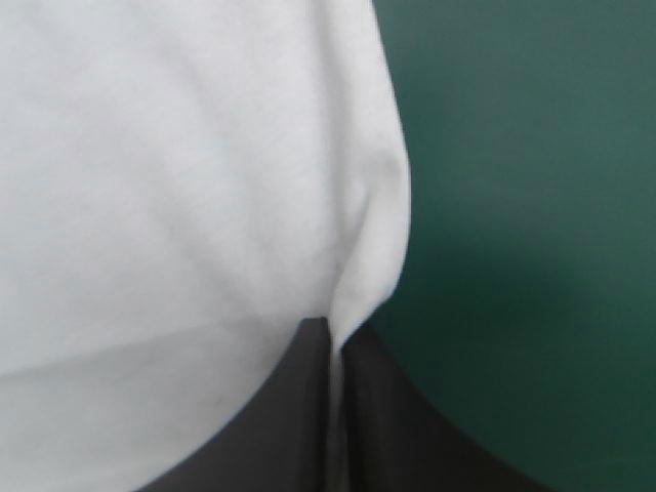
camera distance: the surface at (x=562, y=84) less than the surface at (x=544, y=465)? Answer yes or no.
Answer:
Yes.
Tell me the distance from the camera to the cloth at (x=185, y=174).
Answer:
Estimated at 4.8 inches.
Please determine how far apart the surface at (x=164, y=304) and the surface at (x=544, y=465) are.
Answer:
Estimated: 4.3 inches.
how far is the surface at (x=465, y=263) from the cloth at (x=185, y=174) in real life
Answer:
About 2.8 inches, straight-line.
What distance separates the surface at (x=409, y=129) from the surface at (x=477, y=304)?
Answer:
Around 1.9 inches, point to point.
